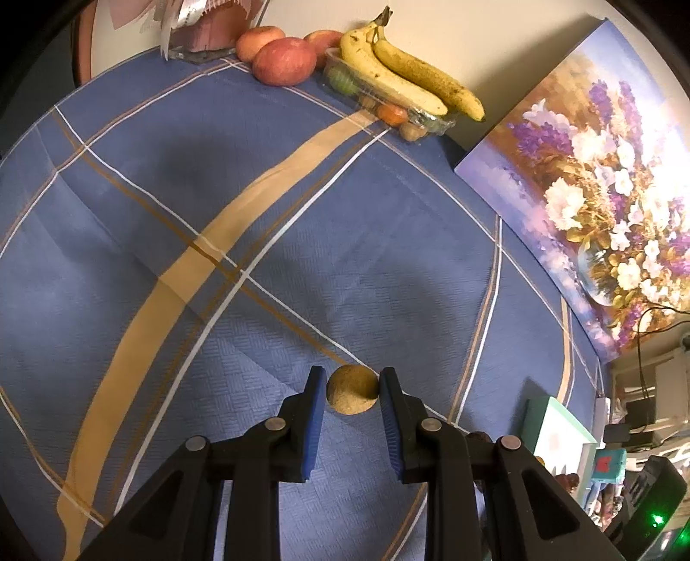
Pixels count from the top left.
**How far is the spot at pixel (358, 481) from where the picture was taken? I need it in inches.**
About 5.9 in.

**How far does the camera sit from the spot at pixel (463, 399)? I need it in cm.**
That's 20.4 cm.

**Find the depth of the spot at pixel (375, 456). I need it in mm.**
The spot at pixel (375, 456) sits about 161 mm away.

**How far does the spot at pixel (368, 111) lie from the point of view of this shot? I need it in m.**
Roughly 0.279 m from the viewpoint.

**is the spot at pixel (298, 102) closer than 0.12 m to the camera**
no

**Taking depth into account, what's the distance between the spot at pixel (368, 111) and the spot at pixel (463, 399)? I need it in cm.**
Roughly 35.1 cm in a straight line.

